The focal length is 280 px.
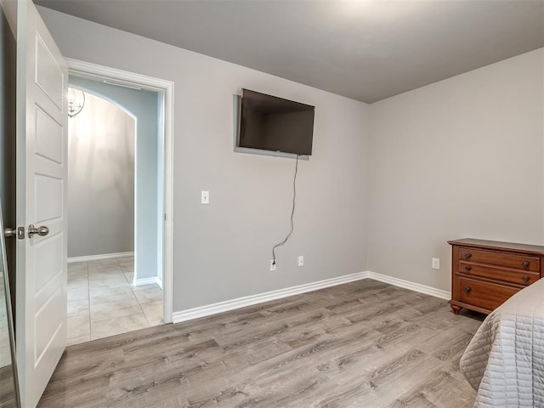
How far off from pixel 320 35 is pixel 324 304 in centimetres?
245

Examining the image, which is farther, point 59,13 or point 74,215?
point 74,215

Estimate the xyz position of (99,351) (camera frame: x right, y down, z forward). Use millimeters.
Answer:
(-1221, 1041, 1972)

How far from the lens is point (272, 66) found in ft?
8.99

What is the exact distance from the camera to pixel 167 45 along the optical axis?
7.73 ft

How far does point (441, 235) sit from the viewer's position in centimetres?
307

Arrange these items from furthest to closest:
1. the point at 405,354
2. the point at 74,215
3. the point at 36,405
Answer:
1. the point at 74,215
2. the point at 405,354
3. the point at 36,405

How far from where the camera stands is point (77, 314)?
259cm

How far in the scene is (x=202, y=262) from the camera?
256 centimetres

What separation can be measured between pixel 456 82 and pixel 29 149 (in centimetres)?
359

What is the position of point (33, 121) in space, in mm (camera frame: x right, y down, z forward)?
(-1149, -399, 1346)

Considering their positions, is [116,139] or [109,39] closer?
[109,39]

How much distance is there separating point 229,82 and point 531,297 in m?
2.63

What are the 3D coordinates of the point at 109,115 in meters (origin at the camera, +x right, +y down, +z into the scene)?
(-2.77, -1.51, 4.75)

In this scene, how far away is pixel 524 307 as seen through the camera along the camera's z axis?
3.52 feet

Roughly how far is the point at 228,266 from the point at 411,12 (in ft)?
8.18

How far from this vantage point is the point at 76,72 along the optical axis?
6.71 feet

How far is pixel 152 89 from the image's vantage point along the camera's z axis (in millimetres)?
2363

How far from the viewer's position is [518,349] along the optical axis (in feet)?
3.30

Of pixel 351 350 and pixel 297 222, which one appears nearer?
pixel 351 350

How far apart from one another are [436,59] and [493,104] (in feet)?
2.40

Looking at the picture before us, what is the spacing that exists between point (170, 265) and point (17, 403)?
1.25 metres

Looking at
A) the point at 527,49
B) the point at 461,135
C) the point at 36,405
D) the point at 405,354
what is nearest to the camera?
the point at 36,405
